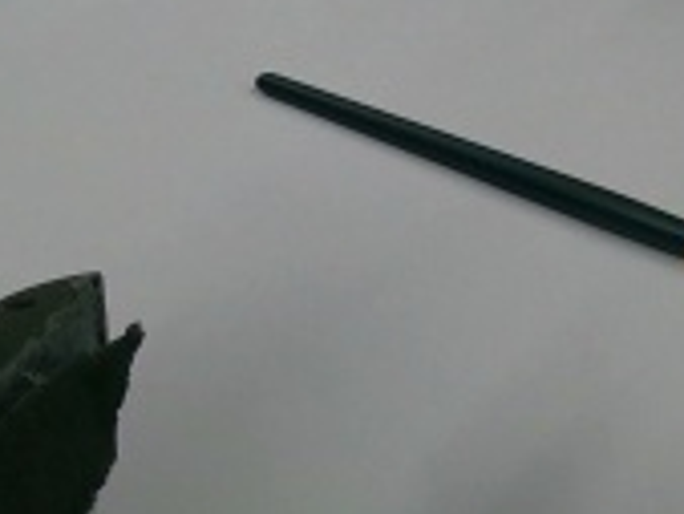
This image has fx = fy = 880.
viewer distance to the point at (x=188, y=70)	227 mm.
viewer distance to the point at (x=605, y=58)	241 mm.
viewer distance to the point at (x=540, y=50)	240 mm.
viewer distance to the point at (x=572, y=422)	175 mm.
